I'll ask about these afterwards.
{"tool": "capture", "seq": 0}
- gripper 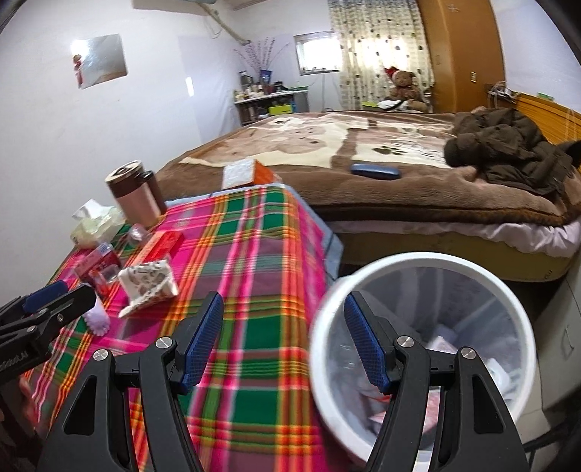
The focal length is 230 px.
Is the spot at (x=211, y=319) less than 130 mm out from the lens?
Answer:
Yes.
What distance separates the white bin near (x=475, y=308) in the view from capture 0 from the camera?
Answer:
211 mm.
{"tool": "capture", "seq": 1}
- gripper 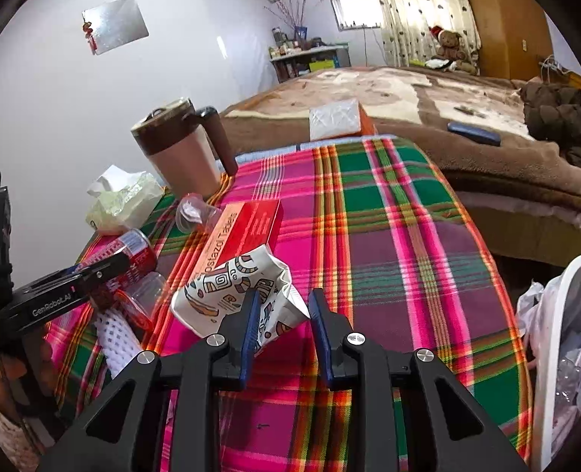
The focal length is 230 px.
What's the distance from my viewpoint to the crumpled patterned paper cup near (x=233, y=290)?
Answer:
122 mm.
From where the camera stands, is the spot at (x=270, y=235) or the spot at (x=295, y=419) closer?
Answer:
The spot at (x=295, y=419).
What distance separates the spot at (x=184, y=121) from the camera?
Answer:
220 mm.
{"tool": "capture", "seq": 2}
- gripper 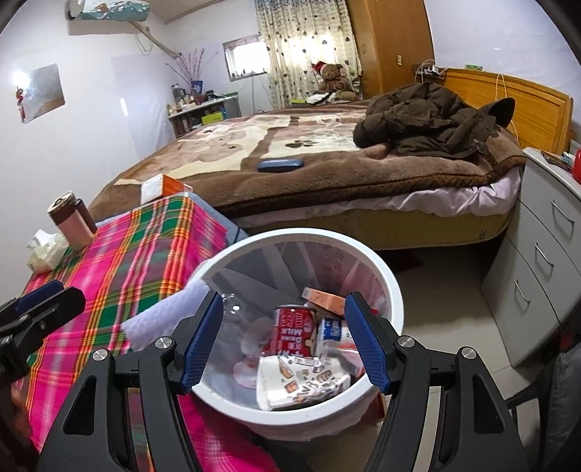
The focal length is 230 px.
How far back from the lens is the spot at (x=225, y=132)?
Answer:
1277 mm.
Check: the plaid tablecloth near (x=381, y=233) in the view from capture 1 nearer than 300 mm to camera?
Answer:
Yes.
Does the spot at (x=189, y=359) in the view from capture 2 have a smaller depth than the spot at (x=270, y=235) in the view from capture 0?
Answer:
Yes.
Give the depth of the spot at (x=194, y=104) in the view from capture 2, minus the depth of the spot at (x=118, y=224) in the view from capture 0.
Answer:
1730 mm.
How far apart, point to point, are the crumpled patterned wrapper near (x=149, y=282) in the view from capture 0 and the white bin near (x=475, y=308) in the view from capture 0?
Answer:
408 mm.
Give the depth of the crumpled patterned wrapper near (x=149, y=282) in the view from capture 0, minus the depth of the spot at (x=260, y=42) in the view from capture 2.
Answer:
-1642 mm.
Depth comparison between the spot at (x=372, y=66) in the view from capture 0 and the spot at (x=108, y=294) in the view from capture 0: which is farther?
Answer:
The spot at (x=372, y=66) in the view from capture 0.
